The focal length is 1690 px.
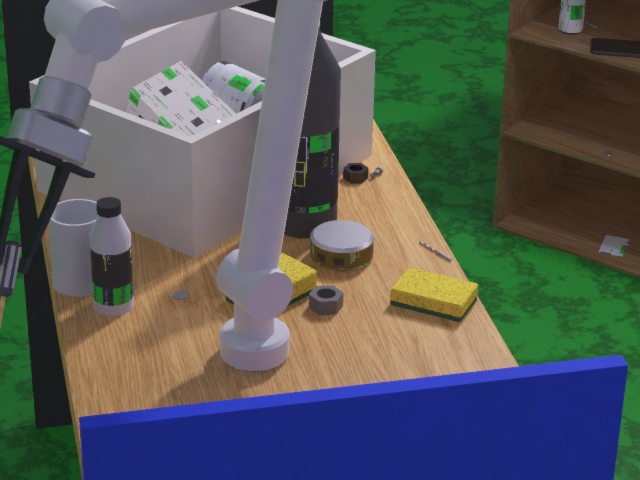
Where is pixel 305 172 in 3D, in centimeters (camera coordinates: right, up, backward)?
(-1.9, 9.0, -226.1)

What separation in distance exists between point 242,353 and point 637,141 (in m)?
1.94

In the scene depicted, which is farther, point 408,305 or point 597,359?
point 408,305

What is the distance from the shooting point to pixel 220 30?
8.581 ft

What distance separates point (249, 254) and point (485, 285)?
5.760ft

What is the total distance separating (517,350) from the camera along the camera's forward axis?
344.5cm

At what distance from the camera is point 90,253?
7.033 ft

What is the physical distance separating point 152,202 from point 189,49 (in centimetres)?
38.5

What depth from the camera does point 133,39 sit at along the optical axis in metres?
2.47

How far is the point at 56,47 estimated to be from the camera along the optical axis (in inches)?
71.32

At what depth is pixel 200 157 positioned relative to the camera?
86.67 inches

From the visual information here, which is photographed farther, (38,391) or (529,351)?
(529,351)

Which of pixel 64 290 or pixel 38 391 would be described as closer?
pixel 64 290

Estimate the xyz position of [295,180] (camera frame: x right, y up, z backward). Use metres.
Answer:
(-0.033, 0.080, -2.269)

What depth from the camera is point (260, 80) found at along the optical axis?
243.6cm

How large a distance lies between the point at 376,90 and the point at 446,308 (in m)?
2.47

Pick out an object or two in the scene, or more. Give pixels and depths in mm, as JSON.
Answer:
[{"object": "sponge", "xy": [434, 294], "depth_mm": 2140}, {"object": "bottle", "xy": [111, 260], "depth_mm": 2090}]

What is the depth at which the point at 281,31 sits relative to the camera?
1.87 m
